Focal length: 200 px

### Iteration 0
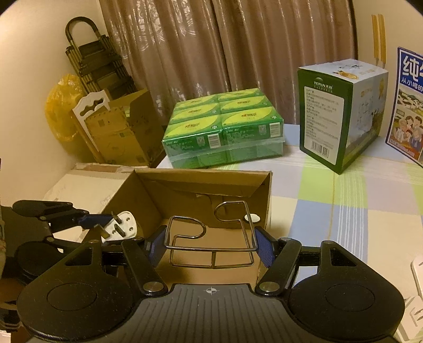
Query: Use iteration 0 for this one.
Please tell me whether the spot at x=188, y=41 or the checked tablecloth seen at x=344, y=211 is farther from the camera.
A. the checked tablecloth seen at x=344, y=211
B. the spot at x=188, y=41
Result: B. the spot at x=188, y=41

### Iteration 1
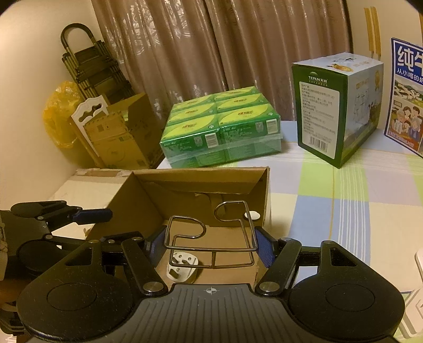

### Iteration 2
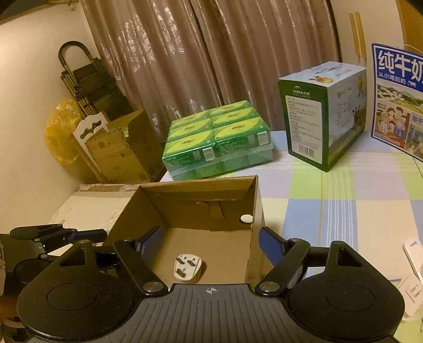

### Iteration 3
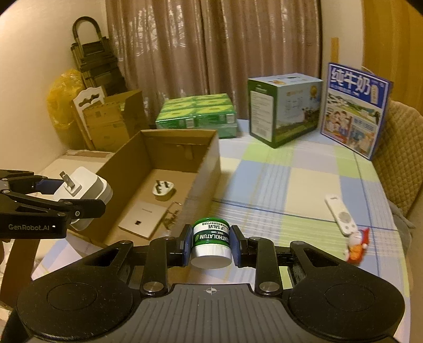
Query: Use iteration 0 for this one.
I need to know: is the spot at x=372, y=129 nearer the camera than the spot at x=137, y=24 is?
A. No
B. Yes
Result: B. Yes

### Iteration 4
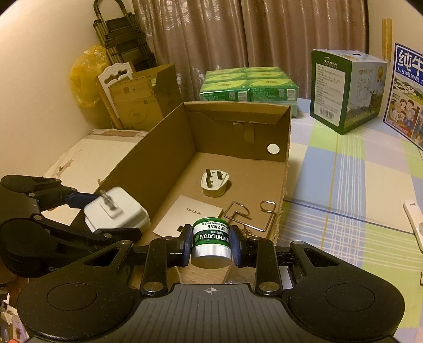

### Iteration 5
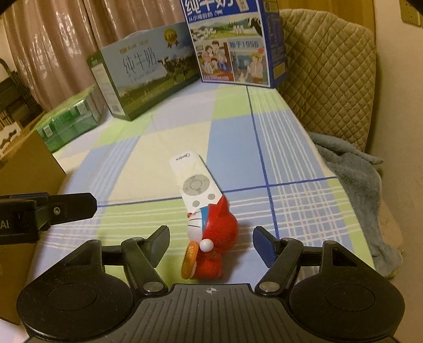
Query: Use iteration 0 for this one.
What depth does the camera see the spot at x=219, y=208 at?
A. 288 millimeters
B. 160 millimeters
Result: A. 288 millimeters
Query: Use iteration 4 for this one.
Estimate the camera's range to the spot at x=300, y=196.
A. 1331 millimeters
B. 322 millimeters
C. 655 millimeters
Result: B. 322 millimeters
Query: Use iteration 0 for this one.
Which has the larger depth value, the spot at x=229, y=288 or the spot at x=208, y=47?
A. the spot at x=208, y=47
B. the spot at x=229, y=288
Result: A. the spot at x=208, y=47
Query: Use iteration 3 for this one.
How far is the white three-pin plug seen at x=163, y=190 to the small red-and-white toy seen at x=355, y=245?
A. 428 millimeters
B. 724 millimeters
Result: A. 428 millimeters
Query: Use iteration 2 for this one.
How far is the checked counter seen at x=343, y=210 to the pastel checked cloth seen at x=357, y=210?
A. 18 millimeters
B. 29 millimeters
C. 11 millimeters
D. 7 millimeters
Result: B. 29 millimeters
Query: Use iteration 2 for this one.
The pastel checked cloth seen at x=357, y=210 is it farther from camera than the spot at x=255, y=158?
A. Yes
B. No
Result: B. No
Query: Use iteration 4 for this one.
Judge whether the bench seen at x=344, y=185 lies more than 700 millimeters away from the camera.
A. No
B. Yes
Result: A. No
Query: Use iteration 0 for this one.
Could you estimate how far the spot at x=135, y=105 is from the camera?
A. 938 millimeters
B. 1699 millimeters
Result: A. 938 millimeters
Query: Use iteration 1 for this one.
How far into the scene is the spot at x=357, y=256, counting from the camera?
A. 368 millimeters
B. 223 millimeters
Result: B. 223 millimeters
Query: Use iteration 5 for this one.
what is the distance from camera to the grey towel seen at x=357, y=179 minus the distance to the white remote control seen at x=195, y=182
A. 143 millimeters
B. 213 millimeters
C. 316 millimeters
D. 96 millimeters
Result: B. 213 millimeters
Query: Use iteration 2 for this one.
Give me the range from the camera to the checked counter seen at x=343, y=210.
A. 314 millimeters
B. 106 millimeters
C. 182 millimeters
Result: A. 314 millimeters
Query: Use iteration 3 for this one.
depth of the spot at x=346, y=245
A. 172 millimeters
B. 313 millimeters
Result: B. 313 millimeters
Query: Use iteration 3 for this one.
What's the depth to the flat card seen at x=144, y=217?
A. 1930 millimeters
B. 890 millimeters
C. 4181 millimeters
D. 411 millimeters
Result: D. 411 millimeters
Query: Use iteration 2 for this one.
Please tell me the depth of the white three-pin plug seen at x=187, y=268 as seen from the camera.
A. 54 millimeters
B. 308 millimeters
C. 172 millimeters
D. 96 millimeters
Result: B. 308 millimeters
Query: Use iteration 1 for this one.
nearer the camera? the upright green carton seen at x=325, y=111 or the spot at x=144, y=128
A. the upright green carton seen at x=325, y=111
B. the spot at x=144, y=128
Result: A. the upright green carton seen at x=325, y=111
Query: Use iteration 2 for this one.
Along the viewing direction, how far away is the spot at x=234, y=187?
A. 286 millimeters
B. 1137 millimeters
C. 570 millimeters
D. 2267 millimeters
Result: A. 286 millimeters
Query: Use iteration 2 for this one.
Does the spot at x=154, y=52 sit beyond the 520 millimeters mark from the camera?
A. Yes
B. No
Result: A. Yes
